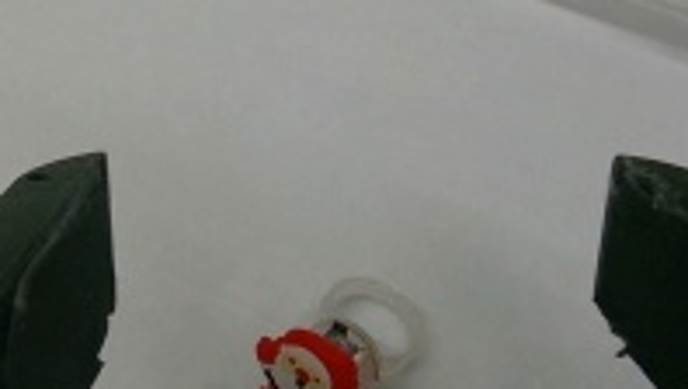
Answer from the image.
Question: From the camera, how far is pixel x=196, y=213 (cm)?
Answer: around 16.5cm

Question: What's the range from the camera to pixel x=304, y=227 (cm)?
Answer: around 16.5cm

Question: Now determine: pixel x=92, y=210 or pixel x=585, y=258, which is farther from the camera?
Answer: pixel x=585, y=258

